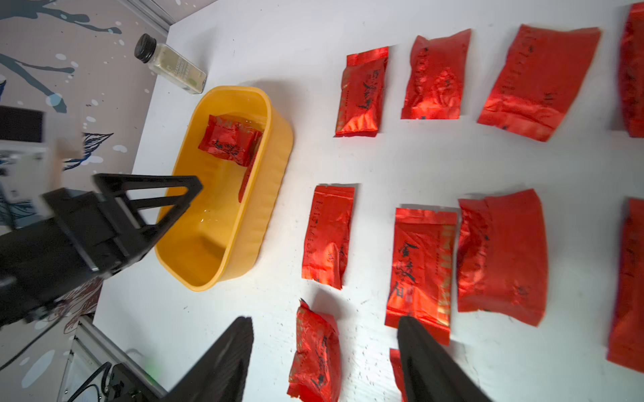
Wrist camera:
1. please estimate depth for point (171,278)
Report lengths in cm. Format: JSON
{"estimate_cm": 39.5}
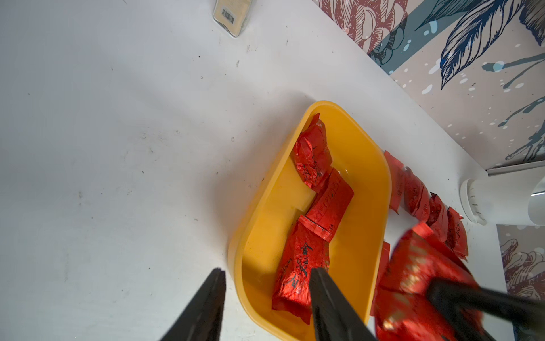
2. please estimate depth for point (49,180)
Report lengths in cm. Format: JSON
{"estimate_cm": 16.0}
